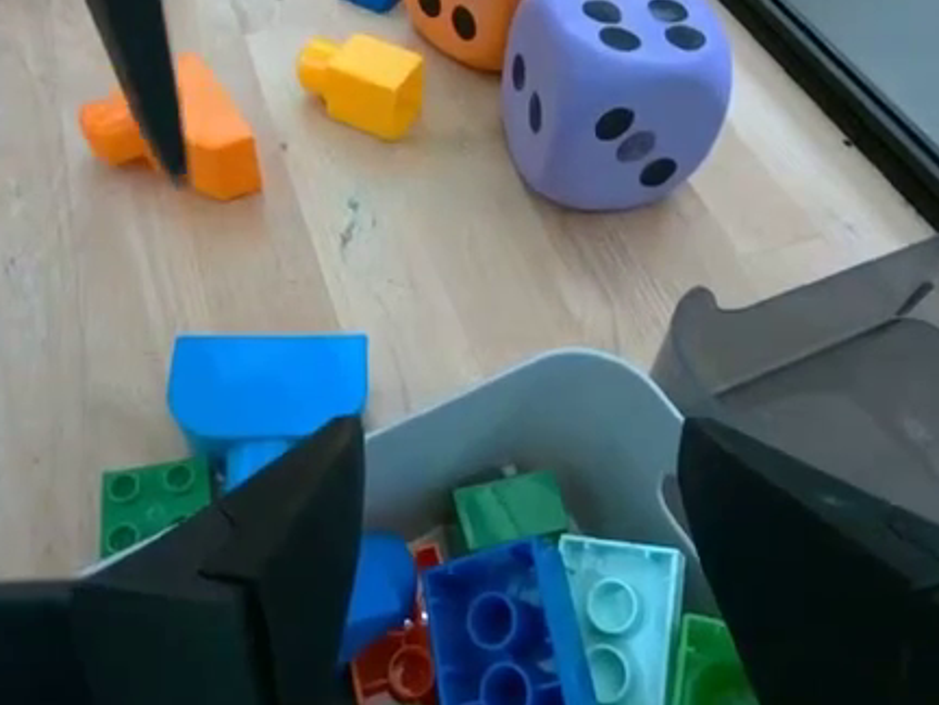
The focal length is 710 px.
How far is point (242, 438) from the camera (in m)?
0.218
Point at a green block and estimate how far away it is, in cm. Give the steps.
Location: (507, 508)
Edges: (458, 520), (560, 499)
Span in the image = sqrt((560 - 458)**2 + (520 - 499)**2) = 104 px
Physical span ~ 3.1 cm
Depth = focal length * physical span / span in the image = 710 * 3.1 / 104 = 21.2 cm
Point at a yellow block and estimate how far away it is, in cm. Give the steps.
Location: (361, 75)
Edges: (298, 59), (421, 103)
Span in the image = sqrt((421 - 298)**2 + (103 - 59)**2) = 131 px
Physical span ~ 6.0 cm
Depth = focal length * physical span / span in the image = 710 * 6.0 / 131 = 32.5 cm
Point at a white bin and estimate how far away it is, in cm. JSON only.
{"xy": [574, 418], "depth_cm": 20.4}
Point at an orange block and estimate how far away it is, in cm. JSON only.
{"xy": [222, 151], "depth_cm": 28.5}
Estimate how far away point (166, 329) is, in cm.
26.5
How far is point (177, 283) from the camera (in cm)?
27.8
